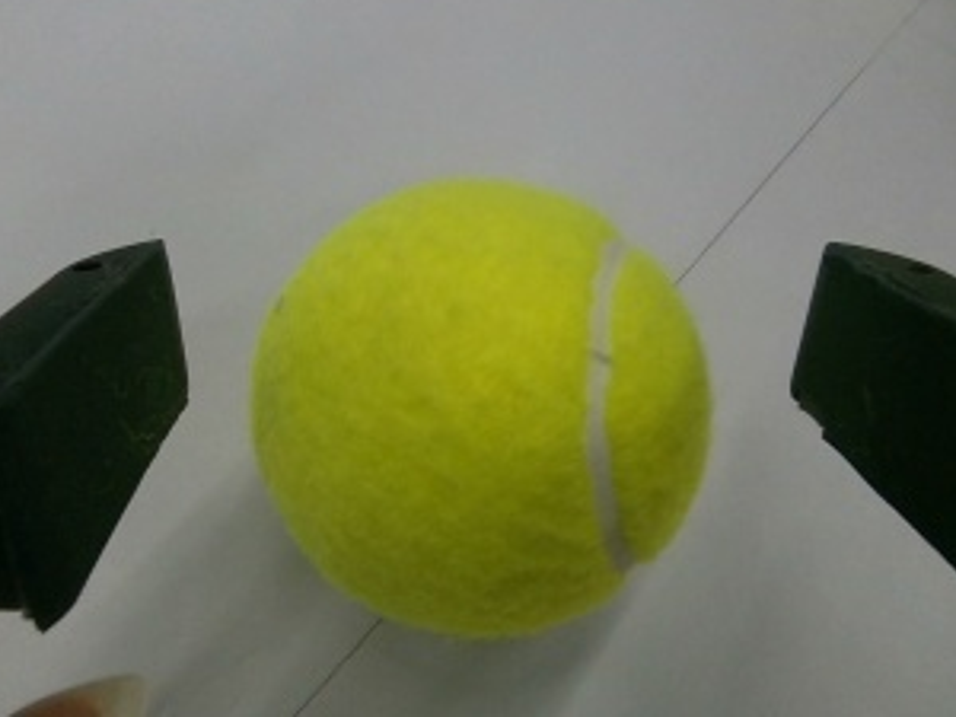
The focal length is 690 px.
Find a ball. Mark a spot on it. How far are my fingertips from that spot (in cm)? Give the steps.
Where the fingertips would meet: pixel (476, 304), depth: about 10.8 cm
Ball: pixel (482, 409), depth: about 7.3 cm
Ahead = object depth - fingertip depth = 7.3 - 10.8 = -3.5 cm
Right of the fingertips: about -0.1 cm
Down from the fingertips: about 1.3 cm
Total distance = sqrt(ahead^2 + right^2 + down^2) = sqrt((-3.5)^2 + (-0.1)^2 + 1.3^2) = 3.7 cm
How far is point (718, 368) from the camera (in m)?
0.150
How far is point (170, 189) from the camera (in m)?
0.151
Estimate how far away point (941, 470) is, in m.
0.073
